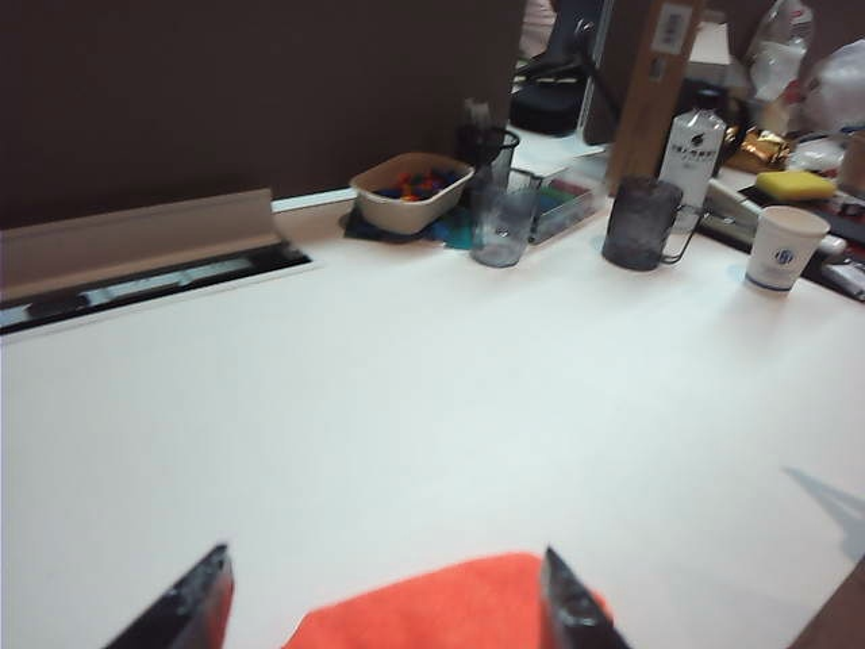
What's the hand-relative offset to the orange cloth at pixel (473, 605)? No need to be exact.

2 cm to the right, 23 cm down and 16 cm forward in the gripper frame.

